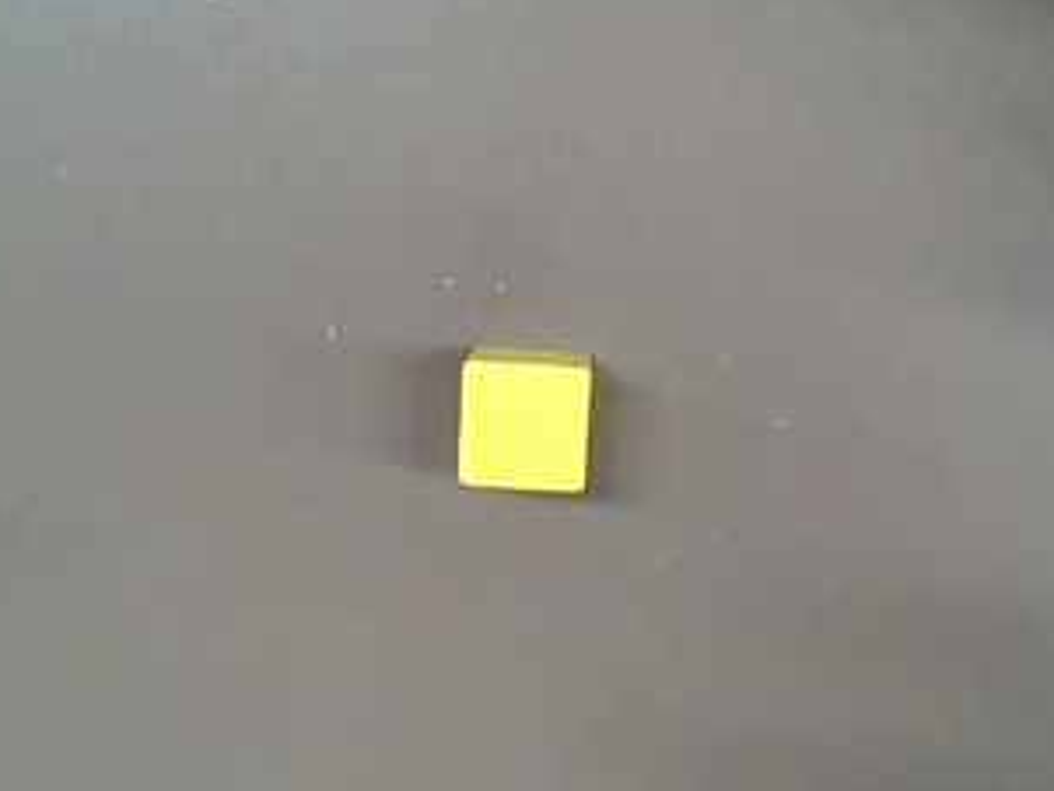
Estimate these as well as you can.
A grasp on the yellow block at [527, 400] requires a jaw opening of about 4.8 cm.
